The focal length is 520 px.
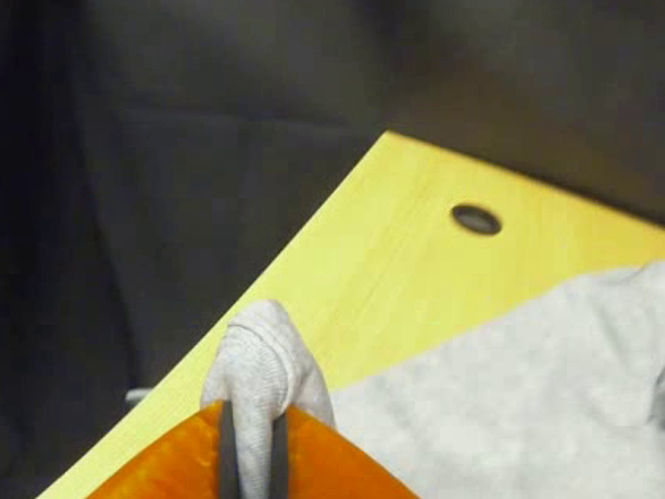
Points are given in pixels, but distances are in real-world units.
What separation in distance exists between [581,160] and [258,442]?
1.740ft

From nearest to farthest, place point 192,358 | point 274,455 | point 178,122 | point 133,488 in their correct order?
point 133,488 → point 274,455 → point 192,358 → point 178,122

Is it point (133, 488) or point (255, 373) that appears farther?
point (255, 373)

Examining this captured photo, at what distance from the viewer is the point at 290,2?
1.593 feet

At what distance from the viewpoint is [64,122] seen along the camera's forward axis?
1.807ft

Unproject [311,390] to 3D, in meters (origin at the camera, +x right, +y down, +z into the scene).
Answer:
(-0.006, 0.050, 0.153)

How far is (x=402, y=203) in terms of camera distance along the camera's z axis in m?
0.49

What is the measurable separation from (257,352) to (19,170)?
0.49 metres

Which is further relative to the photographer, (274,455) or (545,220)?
(545,220)

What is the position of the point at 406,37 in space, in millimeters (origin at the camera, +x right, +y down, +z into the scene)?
(85, -252, 492)

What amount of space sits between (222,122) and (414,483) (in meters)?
0.51

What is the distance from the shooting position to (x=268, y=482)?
103 mm

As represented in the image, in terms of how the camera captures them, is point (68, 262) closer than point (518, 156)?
No

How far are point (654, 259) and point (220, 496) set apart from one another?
53.8 cm

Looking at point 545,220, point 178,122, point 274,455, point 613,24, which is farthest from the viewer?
point 178,122

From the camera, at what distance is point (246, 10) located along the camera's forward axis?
495mm

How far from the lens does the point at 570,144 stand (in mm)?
514

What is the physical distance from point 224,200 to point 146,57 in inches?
9.69

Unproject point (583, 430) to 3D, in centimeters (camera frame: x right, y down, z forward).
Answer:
(16.6, 13.6, 28.4)

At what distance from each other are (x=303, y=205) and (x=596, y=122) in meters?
0.39

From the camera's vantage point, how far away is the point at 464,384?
315mm

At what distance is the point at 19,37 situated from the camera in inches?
16.00

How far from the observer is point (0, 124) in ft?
1.40
